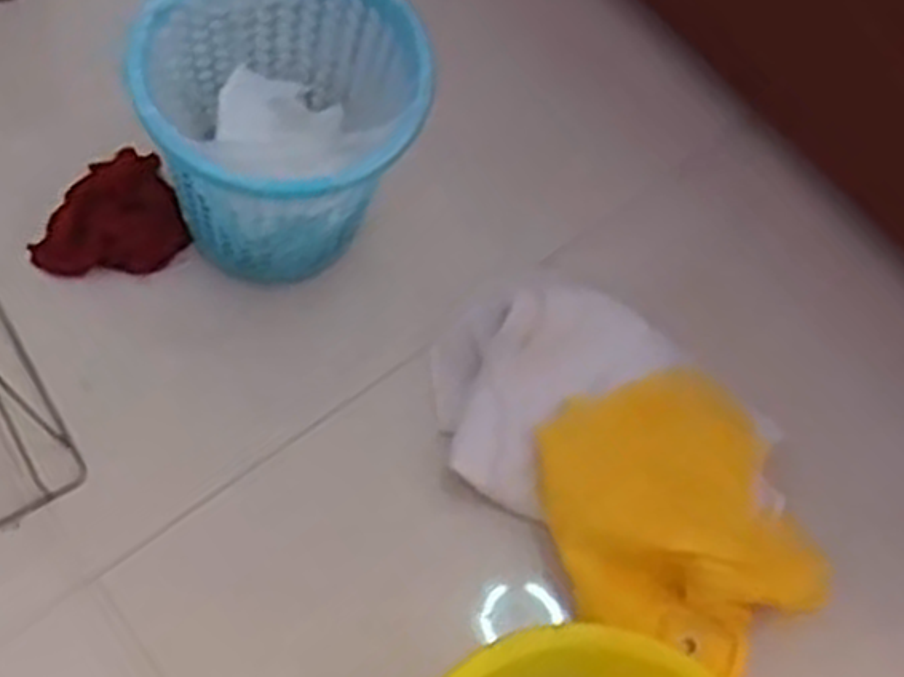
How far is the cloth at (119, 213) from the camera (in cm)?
133.0
